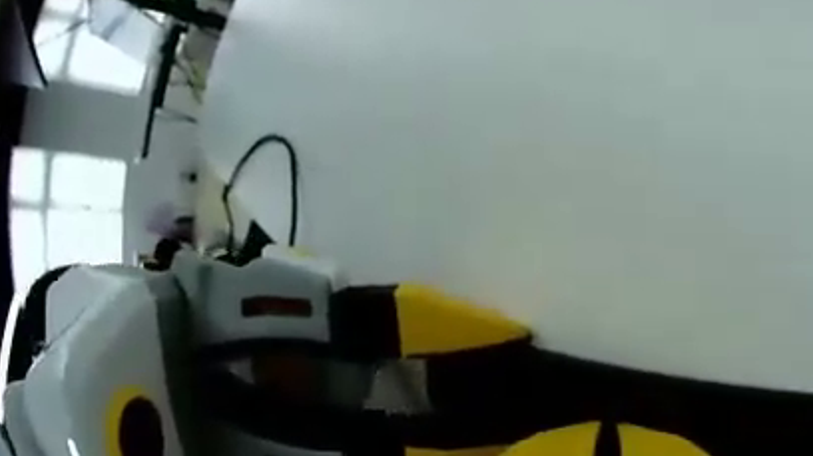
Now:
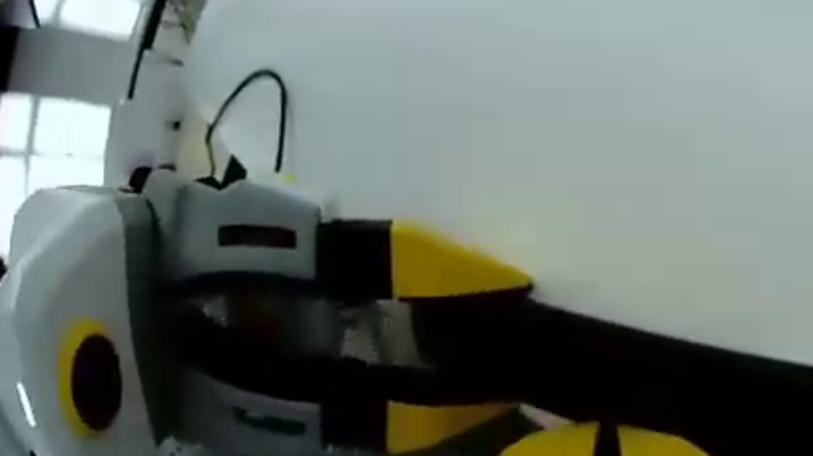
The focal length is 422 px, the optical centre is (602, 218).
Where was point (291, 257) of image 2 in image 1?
[308, 324]
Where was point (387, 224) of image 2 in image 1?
[393, 288]
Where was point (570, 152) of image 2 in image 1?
[561, 207]
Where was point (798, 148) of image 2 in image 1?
[772, 185]
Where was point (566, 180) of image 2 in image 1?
[559, 233]
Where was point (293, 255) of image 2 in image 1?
[310, 322]
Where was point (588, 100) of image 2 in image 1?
[573, 156]
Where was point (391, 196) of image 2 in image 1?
[402, 255]
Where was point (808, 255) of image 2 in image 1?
[789, 287]
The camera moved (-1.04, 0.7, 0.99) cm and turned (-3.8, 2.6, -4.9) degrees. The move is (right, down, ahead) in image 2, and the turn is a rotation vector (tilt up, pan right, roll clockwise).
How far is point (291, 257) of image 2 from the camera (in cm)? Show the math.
Same point in image 1: (308, 324)
Lens distortion: too large to triangulate
Estimated depth ≈ 9.2 cm
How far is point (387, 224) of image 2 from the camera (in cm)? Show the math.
Same point in image 1: (393, 288)
Lens distortion: too large to triangulate
Estimated depth ≈ 10.7 cm
